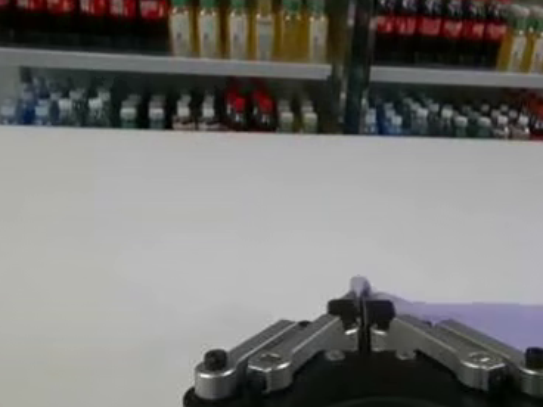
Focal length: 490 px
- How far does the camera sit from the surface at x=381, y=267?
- ~1.2 ft
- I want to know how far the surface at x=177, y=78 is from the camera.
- ~5.1 ft
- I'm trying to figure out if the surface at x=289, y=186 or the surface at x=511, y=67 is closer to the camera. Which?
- the surface at x=289, y=186
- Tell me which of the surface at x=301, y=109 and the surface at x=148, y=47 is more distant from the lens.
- the surface at x=301, y=109
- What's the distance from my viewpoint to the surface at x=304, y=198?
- ~1.5 ft
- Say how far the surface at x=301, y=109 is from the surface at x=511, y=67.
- ~2.2 ft
